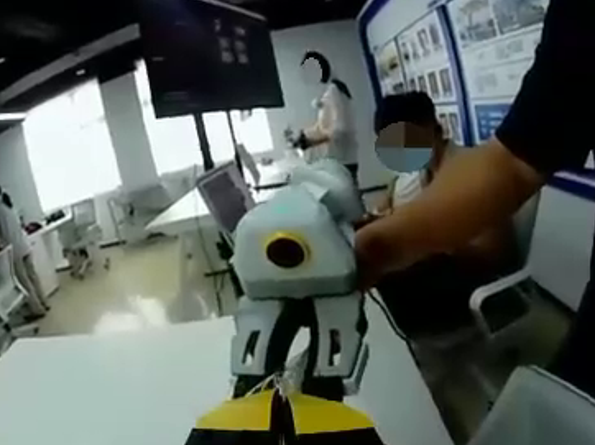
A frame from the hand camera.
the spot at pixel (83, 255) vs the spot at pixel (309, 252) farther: The spot at pixel (83, 255).
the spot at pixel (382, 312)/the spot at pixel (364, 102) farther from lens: The spot at pixel (364, 102).
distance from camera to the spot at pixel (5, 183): 4.53 m.
